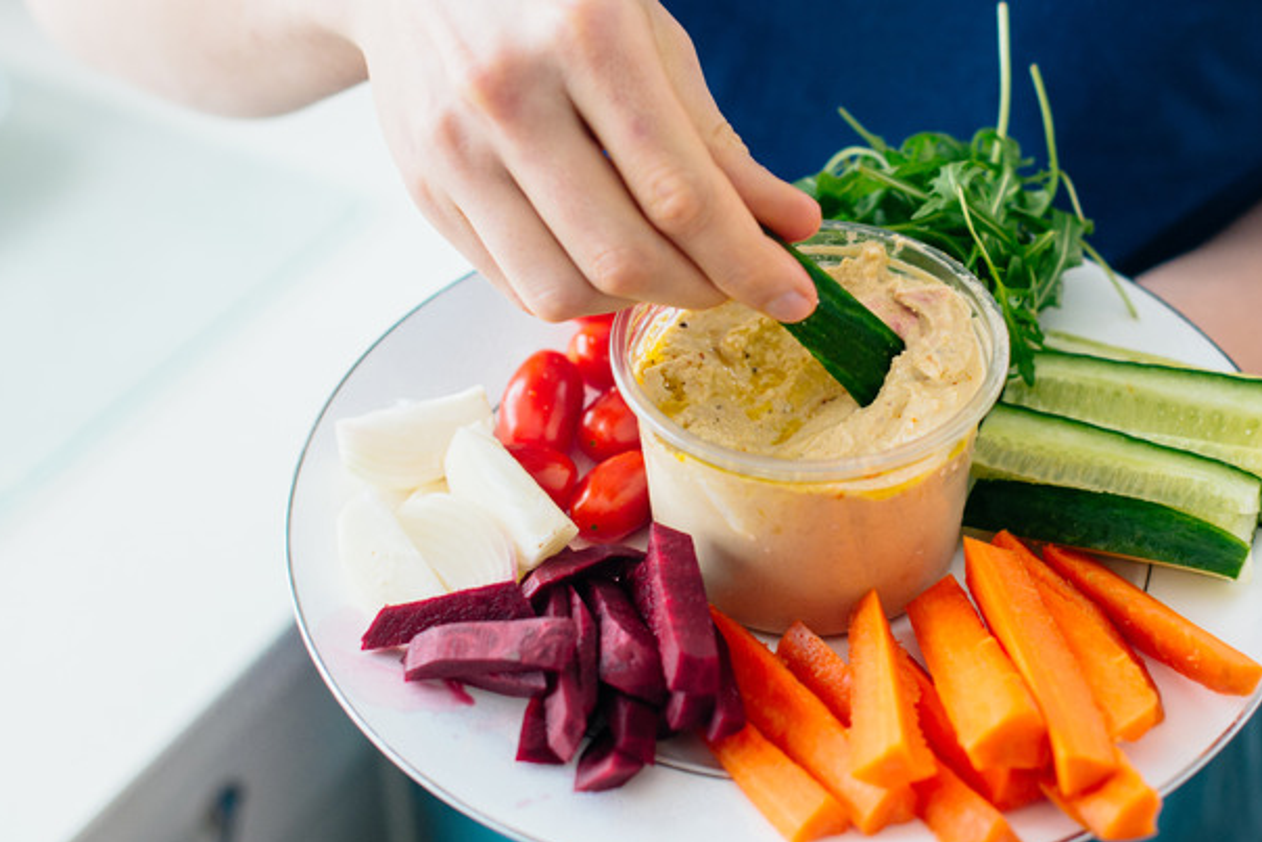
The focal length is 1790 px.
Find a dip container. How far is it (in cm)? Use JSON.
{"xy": [815, 502], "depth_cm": 47.4}
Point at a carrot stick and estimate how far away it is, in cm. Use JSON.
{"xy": [1041, 665], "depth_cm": 45.7}
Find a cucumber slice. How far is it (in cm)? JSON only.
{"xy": [1106, 525], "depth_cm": 50.2}
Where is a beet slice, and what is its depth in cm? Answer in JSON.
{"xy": [492, 648], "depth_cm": 45.2}
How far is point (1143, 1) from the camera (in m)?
0.590
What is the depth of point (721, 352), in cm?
50.4
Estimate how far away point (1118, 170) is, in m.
0.633
